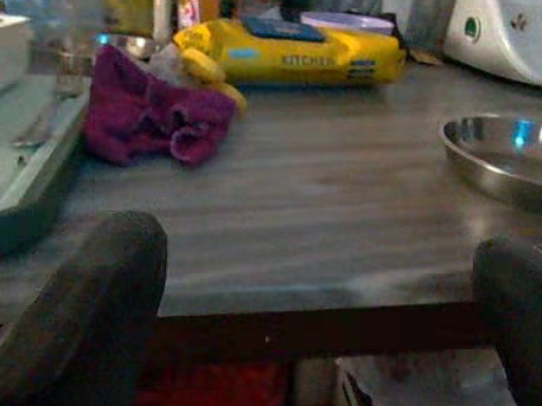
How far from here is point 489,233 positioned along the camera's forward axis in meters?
0.29

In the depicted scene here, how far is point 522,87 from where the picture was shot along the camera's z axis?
0.63m

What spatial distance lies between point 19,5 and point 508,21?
2.151 feet

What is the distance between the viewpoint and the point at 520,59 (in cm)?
61.8

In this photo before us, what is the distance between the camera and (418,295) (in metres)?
0.24

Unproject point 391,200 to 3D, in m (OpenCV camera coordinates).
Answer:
(0.081, -0.001, 0.316)

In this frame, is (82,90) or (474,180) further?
(82,90)

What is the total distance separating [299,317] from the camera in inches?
9.08

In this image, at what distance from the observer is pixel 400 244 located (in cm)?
27.1

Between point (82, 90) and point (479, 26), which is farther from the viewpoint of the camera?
point (479, 26)

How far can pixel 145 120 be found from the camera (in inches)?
13.82

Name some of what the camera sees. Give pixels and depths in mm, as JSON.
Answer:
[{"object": "purple cloth", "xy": [151, 115], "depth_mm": 355}, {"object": "yellow packet", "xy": [285, 52], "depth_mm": 506}]

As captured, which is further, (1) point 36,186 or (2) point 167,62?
(2) point 167,62

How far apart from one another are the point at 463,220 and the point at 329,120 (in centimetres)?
18.8

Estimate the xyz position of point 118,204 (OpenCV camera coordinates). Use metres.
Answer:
(-0.092, 0.001, 0.294)

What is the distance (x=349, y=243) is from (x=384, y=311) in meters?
0.05

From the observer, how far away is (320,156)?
37.4cm

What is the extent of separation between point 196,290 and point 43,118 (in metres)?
0.20
